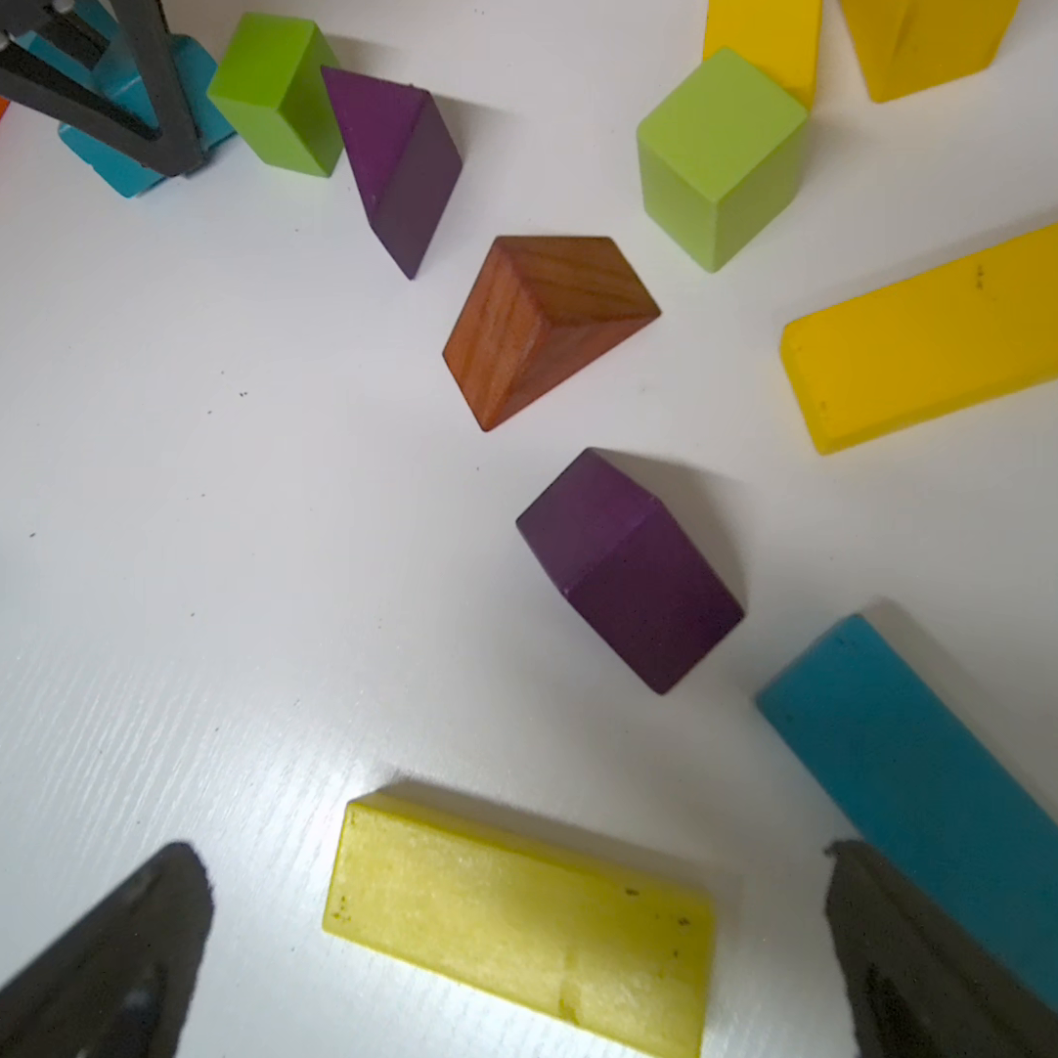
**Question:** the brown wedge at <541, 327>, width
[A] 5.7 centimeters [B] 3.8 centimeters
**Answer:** [B] 3.8 centimeters

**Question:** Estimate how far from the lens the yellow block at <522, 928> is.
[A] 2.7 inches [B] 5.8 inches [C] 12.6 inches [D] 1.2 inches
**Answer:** [B] 5.8 inches

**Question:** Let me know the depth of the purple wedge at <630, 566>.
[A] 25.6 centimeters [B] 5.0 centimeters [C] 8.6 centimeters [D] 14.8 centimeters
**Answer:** [D] 14.8 centimeters

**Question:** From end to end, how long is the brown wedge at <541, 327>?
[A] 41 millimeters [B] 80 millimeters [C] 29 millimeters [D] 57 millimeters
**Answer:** [D] 57 millimeters

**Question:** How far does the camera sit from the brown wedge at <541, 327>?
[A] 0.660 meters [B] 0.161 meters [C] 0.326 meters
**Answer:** [B] 0.161 meters

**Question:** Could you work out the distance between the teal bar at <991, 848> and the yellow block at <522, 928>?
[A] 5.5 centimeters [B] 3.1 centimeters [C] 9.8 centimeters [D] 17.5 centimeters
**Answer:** [C] 9.8 centimeters

